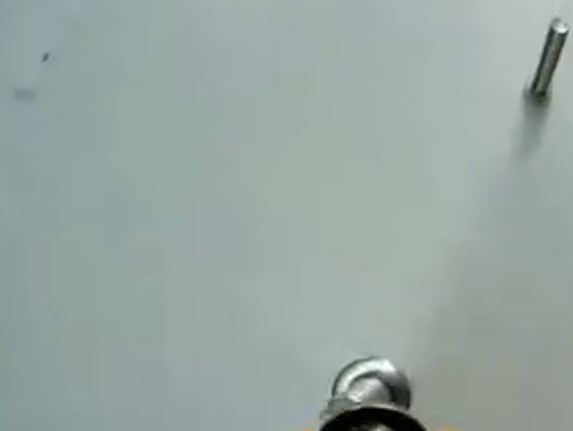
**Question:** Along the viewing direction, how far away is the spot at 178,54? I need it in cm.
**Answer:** I'd say 30.4 cm.

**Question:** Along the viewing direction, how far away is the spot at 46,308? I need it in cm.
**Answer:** I'd say 28.8 cm.

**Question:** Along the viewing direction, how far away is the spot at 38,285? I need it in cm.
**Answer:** I'd say 29.7 cm.

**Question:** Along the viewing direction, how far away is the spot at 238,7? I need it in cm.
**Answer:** I'd say 29.8 cm.

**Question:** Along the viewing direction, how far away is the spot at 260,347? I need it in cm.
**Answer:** I'd say 22.2 cm.

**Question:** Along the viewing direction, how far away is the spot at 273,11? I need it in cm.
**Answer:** I'd say 28.5 cm.

